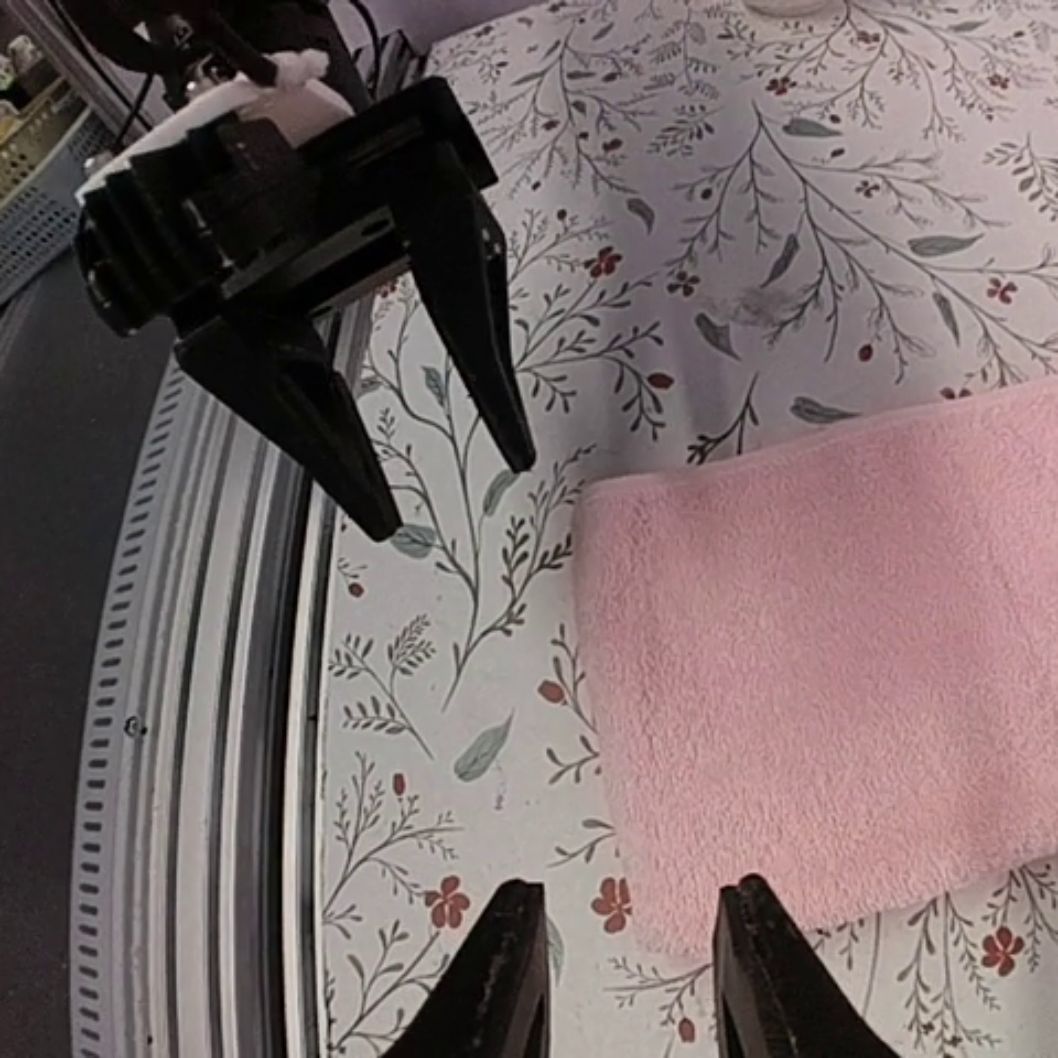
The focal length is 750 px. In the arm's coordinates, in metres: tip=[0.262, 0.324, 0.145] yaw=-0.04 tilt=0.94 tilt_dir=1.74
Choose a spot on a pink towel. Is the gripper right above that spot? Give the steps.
Pink towel: at (909, 651)
Where the gripper would land: (756, 887)
Gap right in the picture ~ 0.056 m
Gap up in the picture ~ 0.071 m
Picture right, in the arm's axes = (cos(yaw), sin(yaw)) = (cos(-0.04), sin(-0.04)) = (0.999, -0.040)
Picture up, in the arm's axes = (-sin(yaw), cos(yaw)) = (0.040, 0.999)
Move = gap right * picture right + gap up * picture up = 0.056 * (0.999, -0.040) + 0.071 * (0.040, 0.999) = (0.059, 0.069) m
New position = tip + move = (0.262, 0.324) + (0.059, 0.069) = (0.321, 0.393) m
Distance to move = sqrt(0.059**2 + 0.069**2) = 0.091 m
Lined up (within 0.02 m)? 0.091 >= 0.02, so no
